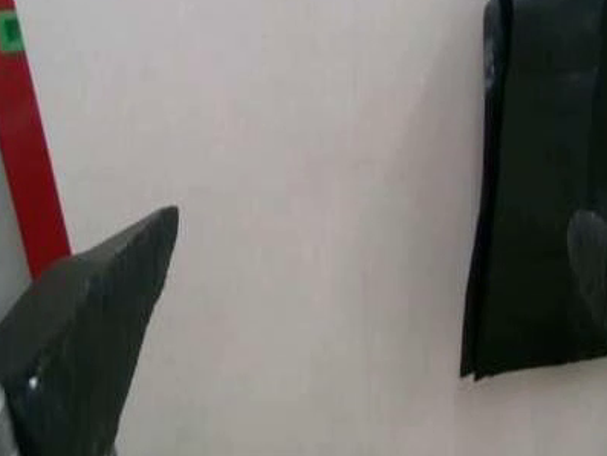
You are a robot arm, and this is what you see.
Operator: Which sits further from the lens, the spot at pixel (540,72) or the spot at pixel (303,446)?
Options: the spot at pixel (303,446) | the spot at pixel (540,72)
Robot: the spot at pixel (303,446)
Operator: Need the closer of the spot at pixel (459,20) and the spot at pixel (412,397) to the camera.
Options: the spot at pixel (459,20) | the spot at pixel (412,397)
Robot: the spot at pixel (459,20)
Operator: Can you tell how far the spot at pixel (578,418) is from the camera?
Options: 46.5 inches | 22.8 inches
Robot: 22.8 inches
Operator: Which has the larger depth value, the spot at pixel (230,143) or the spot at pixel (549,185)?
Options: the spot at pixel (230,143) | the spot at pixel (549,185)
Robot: the spot at pixel (230,143)
